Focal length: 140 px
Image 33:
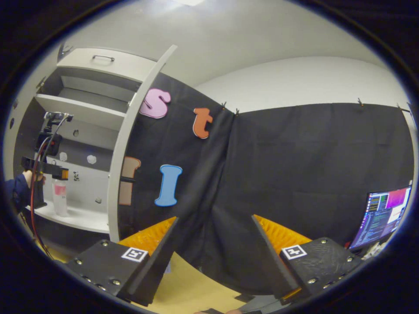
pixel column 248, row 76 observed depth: 129.9 cm.
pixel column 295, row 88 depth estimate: 91.5 cm.
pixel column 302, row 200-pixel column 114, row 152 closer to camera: Pixel column 114, row 152.
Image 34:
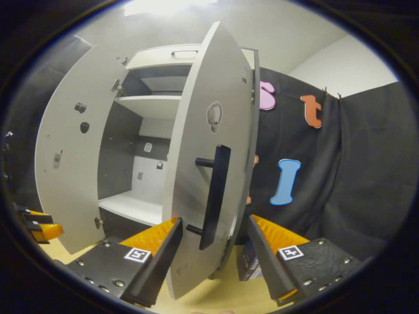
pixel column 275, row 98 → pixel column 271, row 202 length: 73.9 cm.
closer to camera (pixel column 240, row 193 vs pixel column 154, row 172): Pixel column 240, row 193.
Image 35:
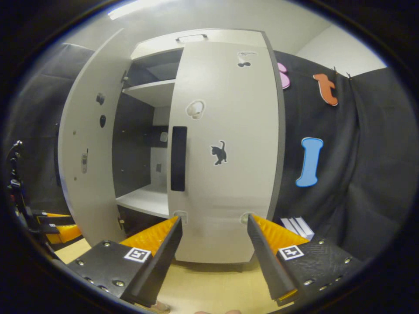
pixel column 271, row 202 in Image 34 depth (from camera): 75.9 cm.
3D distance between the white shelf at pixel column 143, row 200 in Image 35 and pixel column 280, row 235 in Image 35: 45.5 cm.
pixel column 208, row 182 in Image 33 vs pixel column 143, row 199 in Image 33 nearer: Pixel column 143, row 199 in Image 33.
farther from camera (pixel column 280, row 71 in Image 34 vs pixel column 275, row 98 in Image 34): Pixel column 280, row 71 in Image 34.
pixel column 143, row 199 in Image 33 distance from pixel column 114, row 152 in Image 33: 73.0 cm.
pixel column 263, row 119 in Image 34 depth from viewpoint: 74.4 cm.
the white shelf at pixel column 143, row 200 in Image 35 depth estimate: 42.6 cm.
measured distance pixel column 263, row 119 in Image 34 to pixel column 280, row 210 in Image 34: 65.1 cm.
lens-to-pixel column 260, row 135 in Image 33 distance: 90.7 cm.
